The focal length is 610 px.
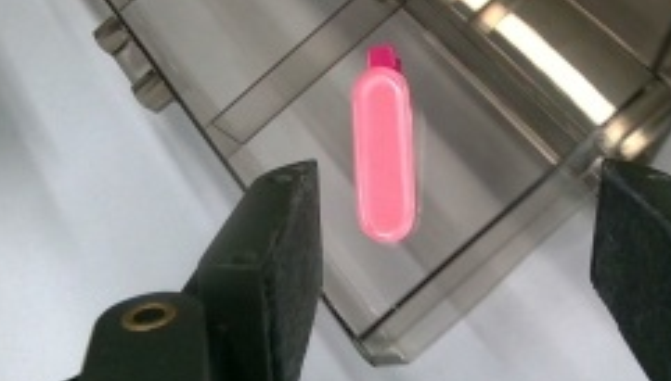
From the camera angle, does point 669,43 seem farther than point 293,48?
No

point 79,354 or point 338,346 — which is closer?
point 338,346

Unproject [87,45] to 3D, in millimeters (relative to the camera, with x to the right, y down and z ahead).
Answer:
(-98, -58, 255)

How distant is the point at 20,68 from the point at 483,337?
21.1 cm

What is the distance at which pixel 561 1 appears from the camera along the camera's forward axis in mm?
201

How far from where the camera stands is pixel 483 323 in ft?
0.576

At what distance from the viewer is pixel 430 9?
0.700ft

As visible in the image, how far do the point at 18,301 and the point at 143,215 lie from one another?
5.2 cm

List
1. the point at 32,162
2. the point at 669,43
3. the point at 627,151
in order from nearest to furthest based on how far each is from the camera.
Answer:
1. the point at 669,43
2. the point at 627,151
3. the point at 32,162

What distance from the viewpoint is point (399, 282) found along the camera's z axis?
18.7 cm

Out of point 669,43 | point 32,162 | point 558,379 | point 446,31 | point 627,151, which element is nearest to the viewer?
point 669,43

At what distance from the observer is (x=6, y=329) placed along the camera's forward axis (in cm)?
22.2

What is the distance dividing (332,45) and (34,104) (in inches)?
4.79

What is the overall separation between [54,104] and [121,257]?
0.242ft

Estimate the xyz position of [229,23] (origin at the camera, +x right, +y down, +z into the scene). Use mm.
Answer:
(-40, -65, 239)

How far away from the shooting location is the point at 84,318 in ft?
0.704

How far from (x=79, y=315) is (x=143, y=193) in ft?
0.149

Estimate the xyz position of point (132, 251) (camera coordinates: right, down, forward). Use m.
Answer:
(-0.069, 0.021, 0.218)

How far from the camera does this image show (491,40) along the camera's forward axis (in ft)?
0.668

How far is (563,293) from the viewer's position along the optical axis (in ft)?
0.562

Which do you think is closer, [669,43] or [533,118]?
[669,43]

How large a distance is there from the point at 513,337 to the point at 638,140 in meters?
0.073

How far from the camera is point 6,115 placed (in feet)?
0.833
